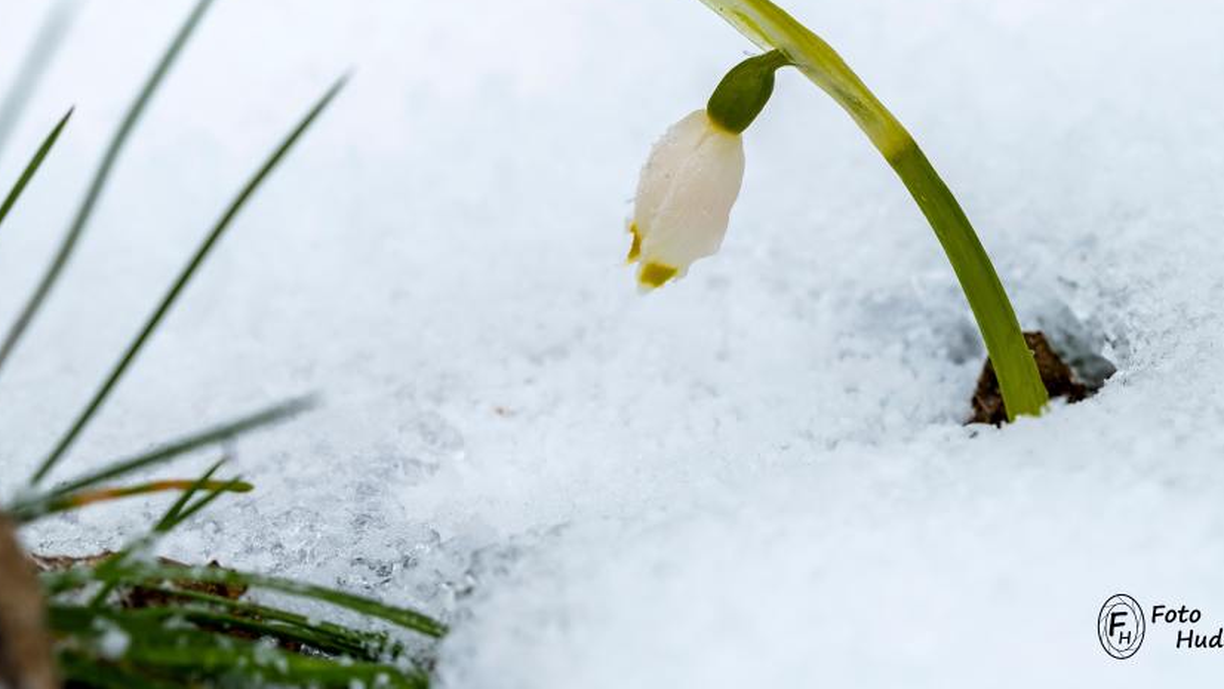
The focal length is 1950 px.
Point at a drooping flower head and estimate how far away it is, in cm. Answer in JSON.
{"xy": [698, 174], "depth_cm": 20.7}
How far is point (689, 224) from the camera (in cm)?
20.9
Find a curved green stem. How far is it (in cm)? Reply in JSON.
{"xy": [889, 147], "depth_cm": 20.9}
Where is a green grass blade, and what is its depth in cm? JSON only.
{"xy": [91, 194], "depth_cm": 18.6}
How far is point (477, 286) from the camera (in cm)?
28.2
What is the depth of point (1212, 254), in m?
0.236
